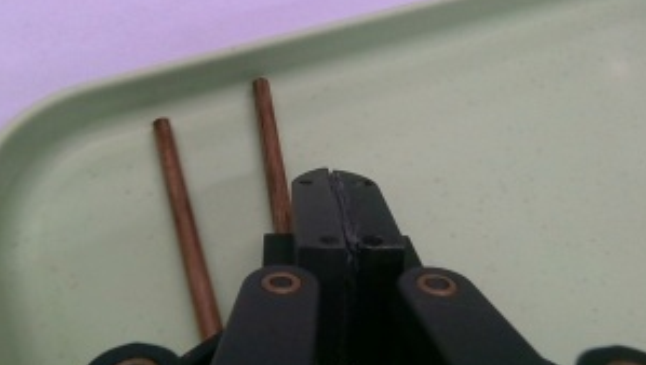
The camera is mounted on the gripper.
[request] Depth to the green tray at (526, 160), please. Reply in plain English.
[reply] The camera is 13.8 centimeters from the green tray at (526, 160).
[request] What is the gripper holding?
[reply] Nothing, its jaws look closed and empty
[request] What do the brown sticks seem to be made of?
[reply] They seem to be made of wood.
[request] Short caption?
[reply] Black gripper above a tray with two brown sticks
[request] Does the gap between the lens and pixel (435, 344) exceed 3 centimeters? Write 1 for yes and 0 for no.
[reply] 1
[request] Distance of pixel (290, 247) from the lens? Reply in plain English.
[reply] Roughly 8.3 centimeters.
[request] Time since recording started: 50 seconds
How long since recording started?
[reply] It has been 50 seconds since recording started.
